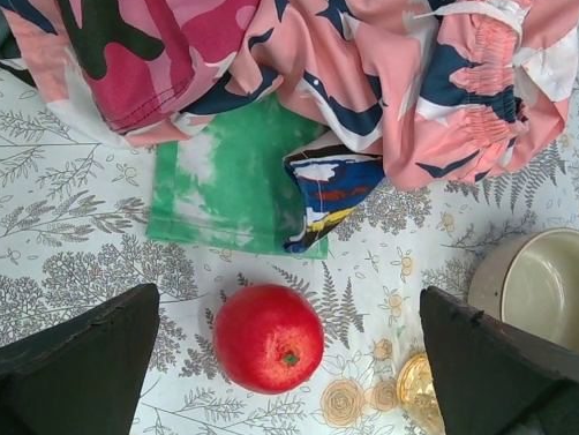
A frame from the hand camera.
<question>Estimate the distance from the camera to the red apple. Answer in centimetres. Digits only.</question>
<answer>29.7</answer>
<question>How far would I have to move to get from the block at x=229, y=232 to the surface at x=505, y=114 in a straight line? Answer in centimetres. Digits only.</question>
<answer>Not in view.</answer>
